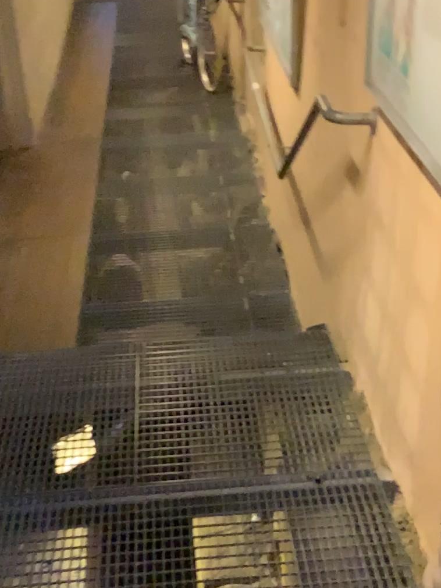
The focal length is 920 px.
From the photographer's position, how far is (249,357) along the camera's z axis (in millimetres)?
3694

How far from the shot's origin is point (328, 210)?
4083mm

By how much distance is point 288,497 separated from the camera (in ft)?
9.59

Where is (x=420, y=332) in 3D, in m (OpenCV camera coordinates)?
(0.59, 0.11, 2.69)

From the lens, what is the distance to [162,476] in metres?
3.04

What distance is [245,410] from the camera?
3372 mm

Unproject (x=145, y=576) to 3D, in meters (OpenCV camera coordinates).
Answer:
(-0.22, 0.83, 2.66)

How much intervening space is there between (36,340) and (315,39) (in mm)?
2009

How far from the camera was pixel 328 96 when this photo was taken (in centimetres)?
430

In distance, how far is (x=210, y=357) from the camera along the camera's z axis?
3704mm

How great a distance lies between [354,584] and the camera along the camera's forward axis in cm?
260

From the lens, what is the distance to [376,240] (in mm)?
3209

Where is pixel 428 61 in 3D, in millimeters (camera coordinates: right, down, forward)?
(538, -600, 2385)
